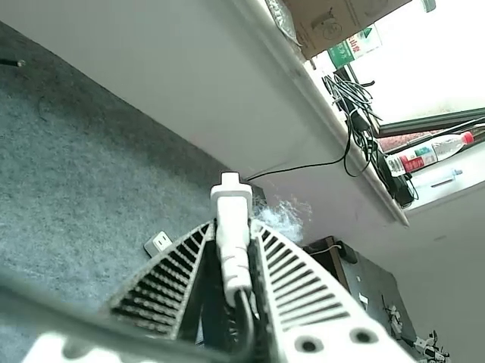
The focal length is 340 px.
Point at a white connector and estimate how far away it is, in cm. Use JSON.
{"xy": [231, 197], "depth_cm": 14.0}
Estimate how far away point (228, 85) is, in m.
0.621
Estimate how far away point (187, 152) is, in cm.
63.1
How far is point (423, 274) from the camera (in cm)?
126.2
